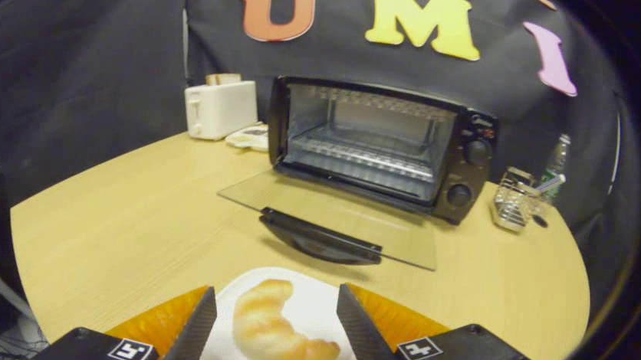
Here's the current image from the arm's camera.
Could you estimate how far the desk near [126, 220] is from the camera? Answer: Around 26.8 centimetres
For the surface at [458, 131] and the toaster oven near [386, 144], whose distance to the camera is larger? Answer: The toaster oven near [386, 144]
Where along the depth axis is the surface at [151, 96], counting from the camera? Answer: Around 68.4 centimetres
Where along the depth axis is the surface at [82, 211], counting from the camera? Answer: Around 26.2 centimetres
From the surface at [458, 131], how far is the toaster oven near [386, 144]? Answer: Around 24.7 centimetres
What is the true 3D distance from the surface at [174, 310] to the desk near [126, 220]? Answer: Around 27.0 centimetres
What's the camera's distance to the surface at [92, 109]? Answer: Around 64.5 centimetres
